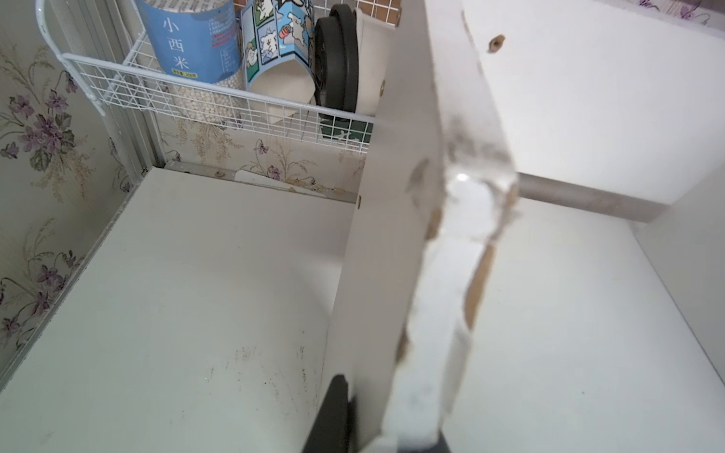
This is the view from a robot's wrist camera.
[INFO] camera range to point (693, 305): 16.3 centimeters
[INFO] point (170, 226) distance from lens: 44.2 centimeters
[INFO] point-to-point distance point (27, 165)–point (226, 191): 20.5 centimeters
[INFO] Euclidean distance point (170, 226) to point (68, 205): 11.1 centimeters
